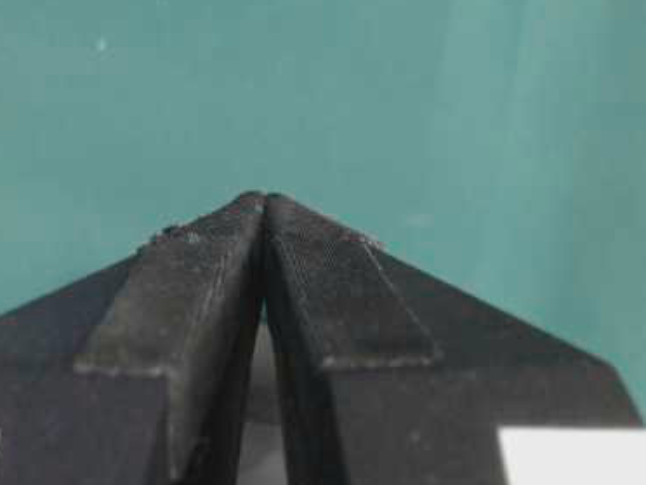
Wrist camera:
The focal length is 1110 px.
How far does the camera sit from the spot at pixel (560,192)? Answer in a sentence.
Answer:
I'd estimate 38.0 cm.
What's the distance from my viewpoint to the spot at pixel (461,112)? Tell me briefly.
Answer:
Depth: 37.1 cm.
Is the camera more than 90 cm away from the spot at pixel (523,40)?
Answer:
No
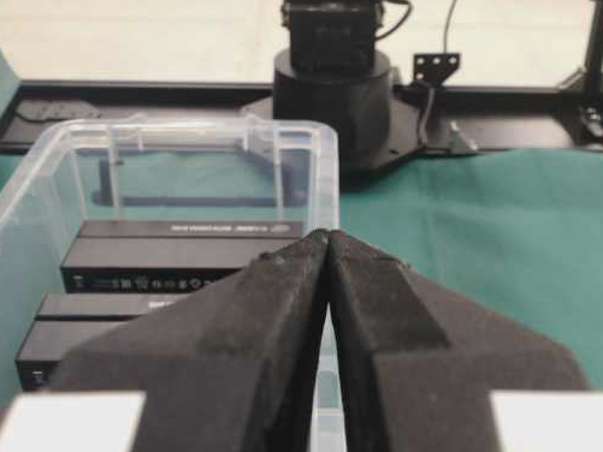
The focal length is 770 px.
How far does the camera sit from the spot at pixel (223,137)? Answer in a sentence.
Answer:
I'd estimate 50.8 cm.
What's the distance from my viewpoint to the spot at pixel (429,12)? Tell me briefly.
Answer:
Depth: 305.8 cm.
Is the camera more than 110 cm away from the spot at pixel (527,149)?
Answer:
No
